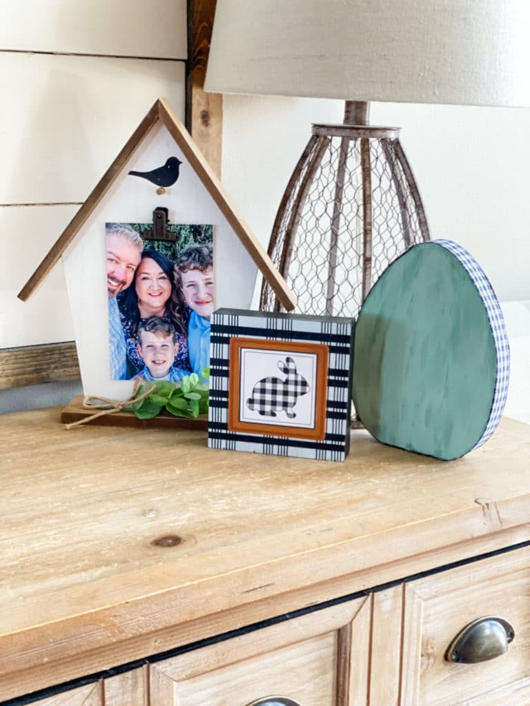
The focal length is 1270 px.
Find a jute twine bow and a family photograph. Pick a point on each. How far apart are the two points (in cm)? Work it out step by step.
Jute twine bow: at (110, 405), depth ≈ 123.8 cm
Family photograph: at (159, 300), depth ≈ 122.6 cm
Offset in the image plane ≈ 11.2 cm
Depth offset = 123.8 - 122.6 = 1.2 cm
Total distance = sqrt(offset in the image plane^2 + depth offset^2) = sqrt(11.2^2 + 1.2^2) = 11.3 cm
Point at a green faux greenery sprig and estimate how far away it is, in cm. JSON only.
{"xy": [173, 397], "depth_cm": 122.4}
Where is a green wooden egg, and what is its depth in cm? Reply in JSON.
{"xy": [431, 353], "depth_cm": 114.9}
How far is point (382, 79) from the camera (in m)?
1.086
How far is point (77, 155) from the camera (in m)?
1.297
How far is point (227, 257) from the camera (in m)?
1.225
